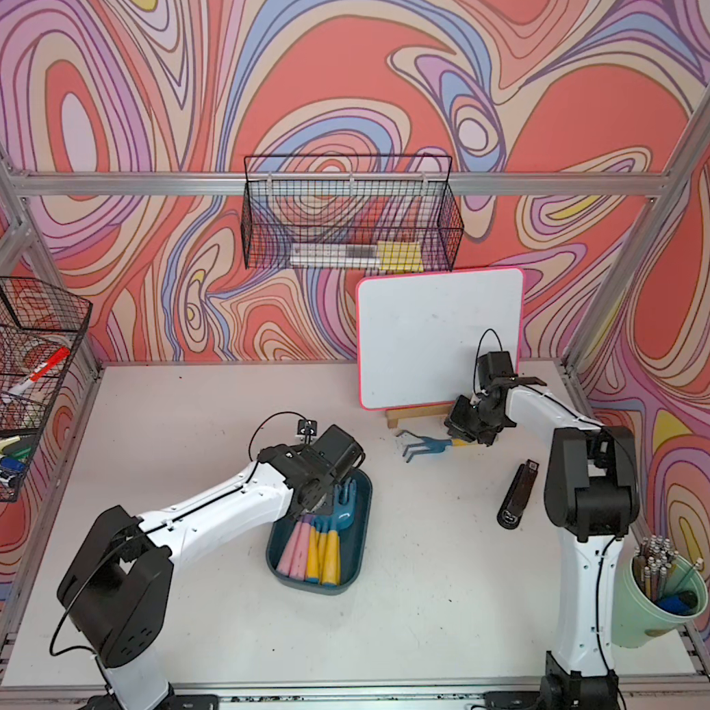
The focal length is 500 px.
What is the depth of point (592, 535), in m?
0.626
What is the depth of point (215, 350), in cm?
123.5
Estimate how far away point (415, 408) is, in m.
1.075
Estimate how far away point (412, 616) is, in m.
0.852
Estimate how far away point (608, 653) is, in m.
0.647
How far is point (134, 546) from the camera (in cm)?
49.8
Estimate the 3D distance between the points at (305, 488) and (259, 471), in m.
0.060
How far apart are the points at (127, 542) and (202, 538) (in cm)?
7.6
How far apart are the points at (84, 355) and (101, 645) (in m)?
0.900
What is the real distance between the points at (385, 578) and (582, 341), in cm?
75.7
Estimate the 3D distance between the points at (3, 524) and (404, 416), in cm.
79.7
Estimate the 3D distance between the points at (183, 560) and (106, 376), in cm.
86.7
